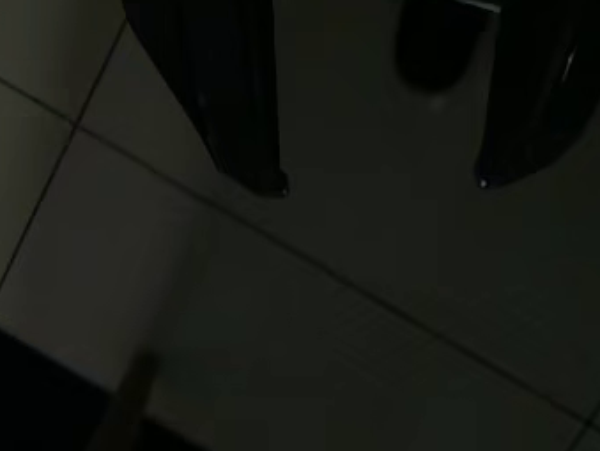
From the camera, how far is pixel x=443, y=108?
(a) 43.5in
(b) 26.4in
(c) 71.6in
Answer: b
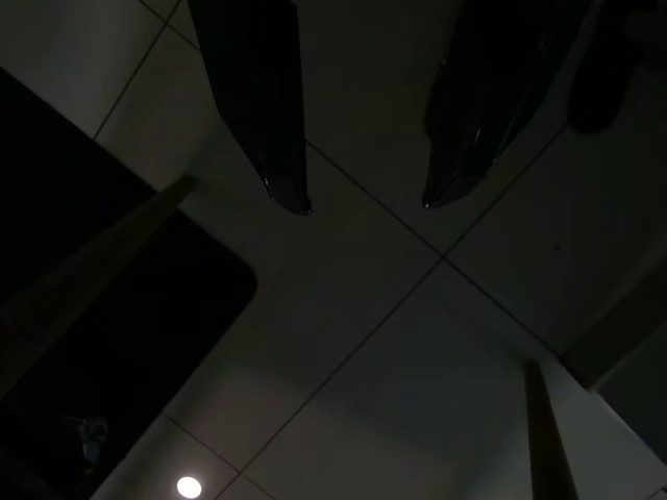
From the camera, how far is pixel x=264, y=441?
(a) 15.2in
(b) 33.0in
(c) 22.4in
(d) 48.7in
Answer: b
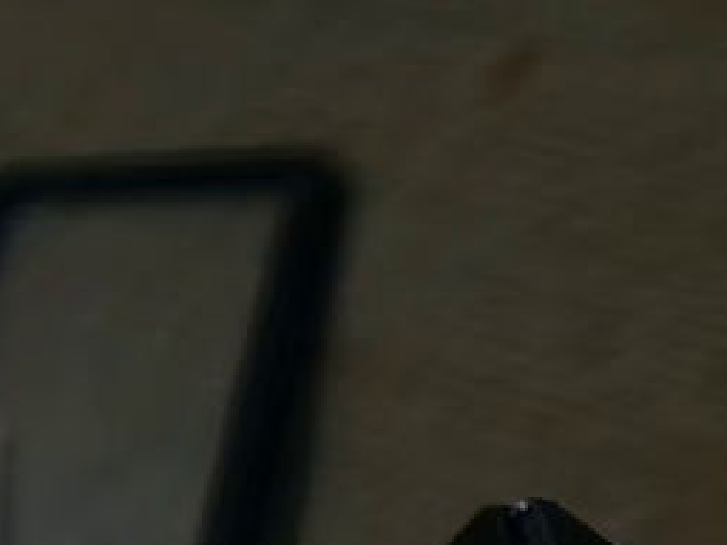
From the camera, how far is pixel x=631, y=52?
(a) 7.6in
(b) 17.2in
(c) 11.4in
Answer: a
